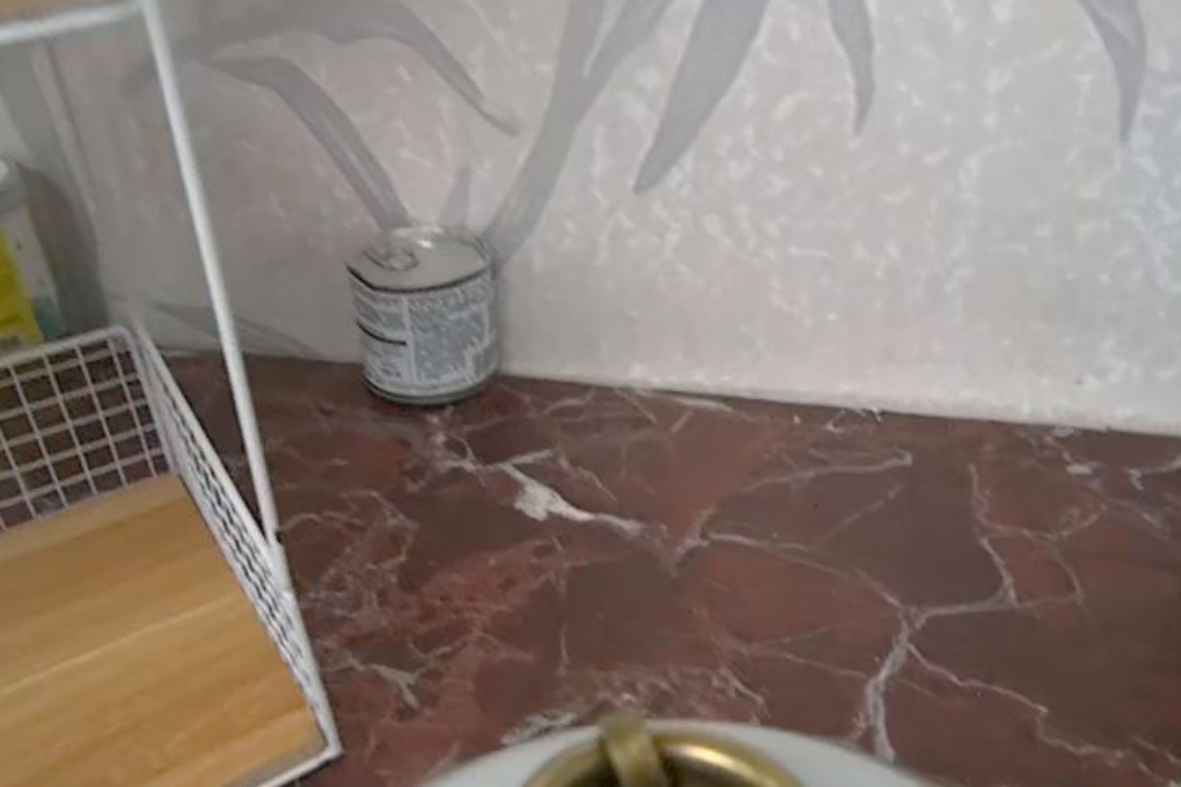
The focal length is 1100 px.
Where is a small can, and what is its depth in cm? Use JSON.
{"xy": [421, 274], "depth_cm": 56.1}
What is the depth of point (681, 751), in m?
0.086
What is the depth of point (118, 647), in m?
0.436
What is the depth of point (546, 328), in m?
0.630
